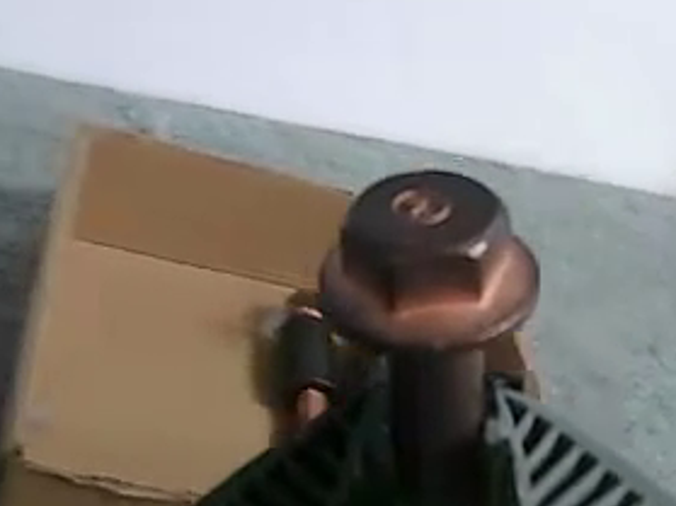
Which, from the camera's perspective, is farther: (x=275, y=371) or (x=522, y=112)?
(x=522, y=112)

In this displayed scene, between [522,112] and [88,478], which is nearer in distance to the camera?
[88,478]

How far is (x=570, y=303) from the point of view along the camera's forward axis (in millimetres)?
459

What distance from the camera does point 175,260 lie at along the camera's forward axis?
0.392m

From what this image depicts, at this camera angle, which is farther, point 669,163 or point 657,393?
point 669,163

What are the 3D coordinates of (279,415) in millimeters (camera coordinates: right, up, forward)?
(-18, -51, 348)

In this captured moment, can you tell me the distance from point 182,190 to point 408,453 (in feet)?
0.897

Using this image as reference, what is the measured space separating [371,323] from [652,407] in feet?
1.072

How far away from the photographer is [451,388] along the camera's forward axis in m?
0.120

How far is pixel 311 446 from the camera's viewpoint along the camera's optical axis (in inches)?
4.81

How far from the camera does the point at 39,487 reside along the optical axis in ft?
0.809

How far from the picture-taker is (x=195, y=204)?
39.0cm

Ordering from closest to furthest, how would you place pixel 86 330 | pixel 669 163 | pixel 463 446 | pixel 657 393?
pixel 463 446
pixel 86 330
pixel 657 393
pixel 669 163

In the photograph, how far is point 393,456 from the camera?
0.420ft

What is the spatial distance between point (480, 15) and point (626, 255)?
133 millimetres

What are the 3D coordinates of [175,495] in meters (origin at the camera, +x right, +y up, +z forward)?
(-0.037, -0.055, 0.255)

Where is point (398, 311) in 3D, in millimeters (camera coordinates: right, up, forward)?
(6, -6, 113)

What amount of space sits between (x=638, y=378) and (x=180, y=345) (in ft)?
0.608

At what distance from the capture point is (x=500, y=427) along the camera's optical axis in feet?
0.398

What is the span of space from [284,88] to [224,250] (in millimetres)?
144

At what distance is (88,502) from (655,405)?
0.244m

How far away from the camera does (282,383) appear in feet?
1.175

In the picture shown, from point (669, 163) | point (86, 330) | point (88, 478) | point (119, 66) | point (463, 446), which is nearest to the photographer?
point (463, 446)
